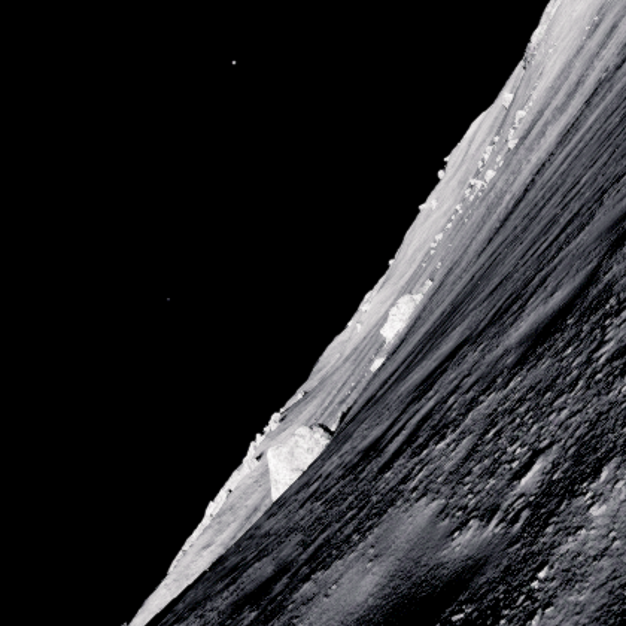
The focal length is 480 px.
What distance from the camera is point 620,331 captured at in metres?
2.18

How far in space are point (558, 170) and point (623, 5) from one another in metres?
52.6

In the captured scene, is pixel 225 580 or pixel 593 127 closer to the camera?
pixel 225 580

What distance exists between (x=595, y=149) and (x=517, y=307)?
918 cm

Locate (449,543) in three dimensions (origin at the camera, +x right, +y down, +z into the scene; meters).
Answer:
(0.61, 1.03, 1.99)

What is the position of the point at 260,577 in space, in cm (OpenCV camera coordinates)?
(-70, 352, 595)

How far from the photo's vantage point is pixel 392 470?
434 cm

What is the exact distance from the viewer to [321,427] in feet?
105

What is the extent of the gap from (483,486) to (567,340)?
1144 mm

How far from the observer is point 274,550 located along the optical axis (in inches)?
266

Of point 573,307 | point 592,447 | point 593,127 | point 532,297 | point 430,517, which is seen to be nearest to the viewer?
point 592,447

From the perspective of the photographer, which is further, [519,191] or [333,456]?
[519,191]

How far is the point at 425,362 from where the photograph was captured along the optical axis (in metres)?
9.10

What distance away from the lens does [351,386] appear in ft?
217

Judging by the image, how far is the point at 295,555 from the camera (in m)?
5.27

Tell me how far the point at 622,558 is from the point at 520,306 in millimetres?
4293

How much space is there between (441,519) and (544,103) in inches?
3357

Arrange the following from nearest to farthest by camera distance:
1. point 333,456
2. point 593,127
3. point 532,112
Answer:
point 333,456 < point 593,127 < point 532,112

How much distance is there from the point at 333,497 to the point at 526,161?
4664 centimetres

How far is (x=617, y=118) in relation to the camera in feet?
41.7

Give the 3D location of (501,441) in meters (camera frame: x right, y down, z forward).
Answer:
(1.01, 0.70, 2.43)

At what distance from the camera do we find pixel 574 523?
1.33 metres

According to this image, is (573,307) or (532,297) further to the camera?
(532,297)
